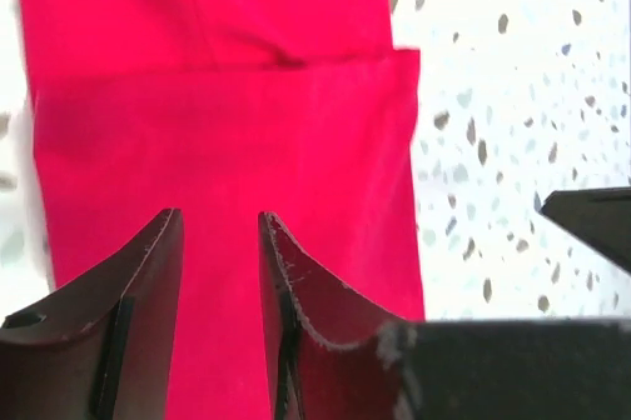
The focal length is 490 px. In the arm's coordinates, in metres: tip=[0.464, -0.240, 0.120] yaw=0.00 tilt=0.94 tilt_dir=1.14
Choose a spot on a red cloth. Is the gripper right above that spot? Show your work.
Red cloth: pixel (219, 78)
Going straight down, the gripper lands at: (118, 185)
Error right in the image ≈ 0.055 m
Error up in the image ≈ 0.056 m
Image right, in the arm's axes = (cos(yaw), sin(yaw)) = (cos(0.00), sin(0.00)) = (1.000, 0.000)
Image up, in the arm's axes = (-sin(yaw), cos(yaw)) = (0.000, 1.000)
Move = error right * image right + error up * image up = 0.055 * (1.000, 0.000) + 0.056 * (0.000, 1.000) = (0.055, 0.056) m
Target = tip + move = (0.464, -0.240) + (0.055, 0.056) = (0.519, -0.184) m
Length of the move = sqrt(0.055^2 + 0.056^2) = 0.078 m
Lined up (within 0.02 m)? 0.078 >= 0.02, so no
